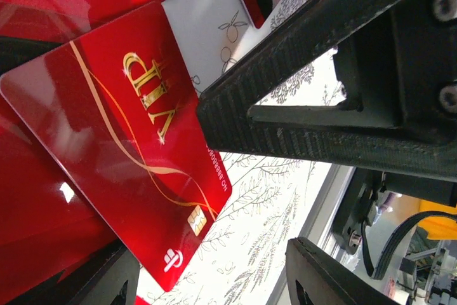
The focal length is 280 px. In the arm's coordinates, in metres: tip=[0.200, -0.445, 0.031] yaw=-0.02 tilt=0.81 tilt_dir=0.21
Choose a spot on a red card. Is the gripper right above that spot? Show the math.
Red card: pixel (101, 96)
Where the gripper would land: (182, 232)
Error right in the picture ~ -0.025 m
Error up in the picture ~ 0.054 m
Picture right, in the arm's axes = (cos(yaw), sin(yaw)) = (cos(-0.02), sin(-0.02)) = (1.000, -0.020)
Picture up, in the arm's axes = (-sin(yaw), cos(yaw)) = (0.020, 1.000)
Move = error right * picture right + error up * picture up = -0.025 * (1.000, -0.020) + 0.054 * (0.020, 1.000) = (-0.024, 0.054) m
Goal = tip + move = (0.200, -0.445) + (-0.024, 0.054) = (0.176, -0.391) m
Length of the move = sqrt((-0.024)**2 + 0.054**2) = 0.059 m
Lined up (within 0.02 m)? 0.059 >= 0.02, so no
